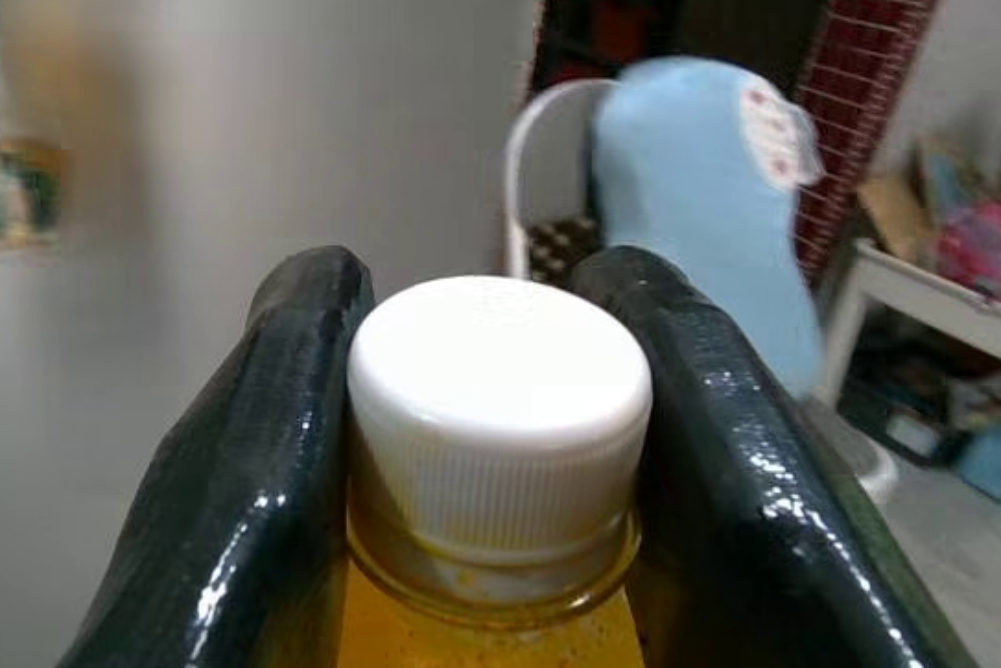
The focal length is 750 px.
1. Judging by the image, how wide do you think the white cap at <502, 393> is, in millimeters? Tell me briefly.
From the image, the width of the white cap at <502, 393> is estimated at 25 millimeters.
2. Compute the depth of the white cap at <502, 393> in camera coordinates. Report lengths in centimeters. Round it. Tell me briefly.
The white cap at <502, 393> is at a depth of 6 centimeters.
